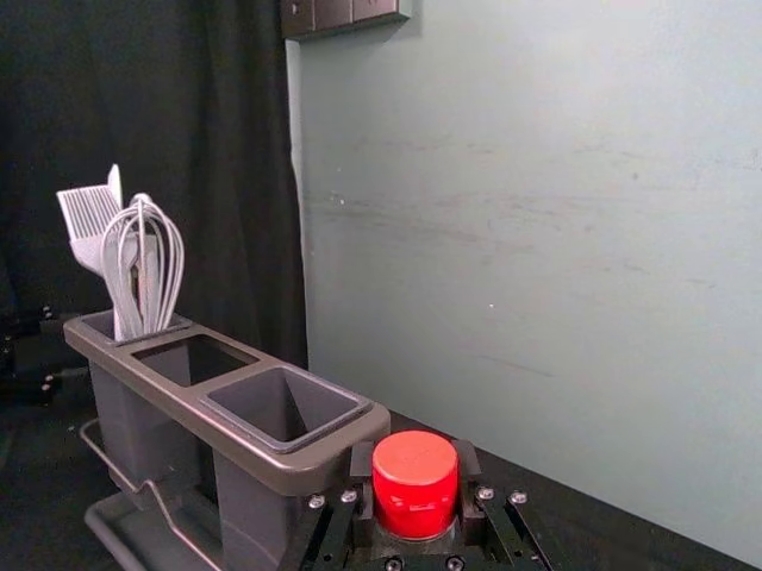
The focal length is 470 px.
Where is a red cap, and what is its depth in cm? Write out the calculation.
Pixel: (414, 476)
Endpoints: (415, 429), (418, 540)
Size in pixels = sqrt((418 - 415)^2 + (540 - 429)^2) = 111 px
Actual size: about 3.0 cm
Distance from the camera = focal length * actual size / size in pixels = 470 * 3.0 / 111 = 12.7 cm
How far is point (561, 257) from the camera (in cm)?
66.3
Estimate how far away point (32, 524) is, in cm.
34.8
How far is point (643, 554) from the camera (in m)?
0.328
